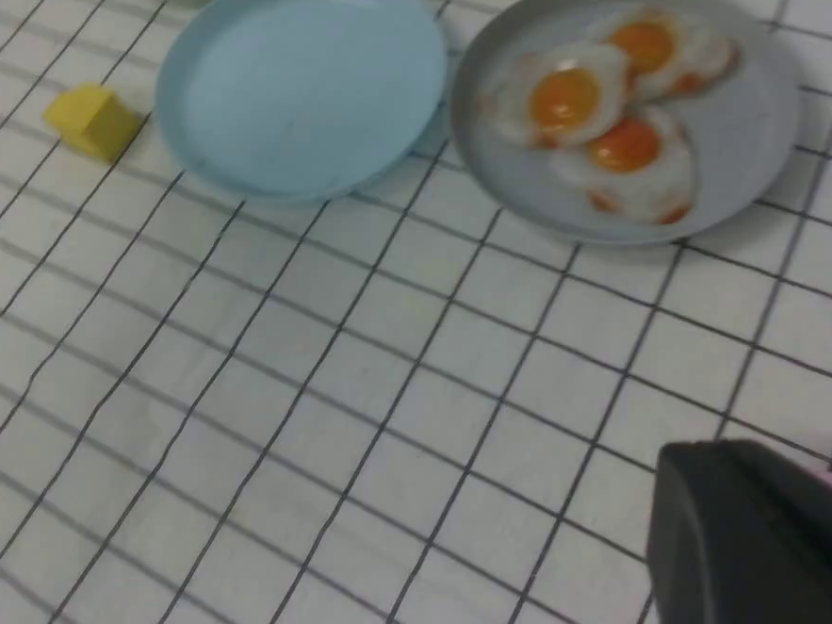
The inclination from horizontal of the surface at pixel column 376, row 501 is 0°.
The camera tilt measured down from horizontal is 63°.
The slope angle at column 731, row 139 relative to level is 6°.
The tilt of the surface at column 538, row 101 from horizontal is 22°.
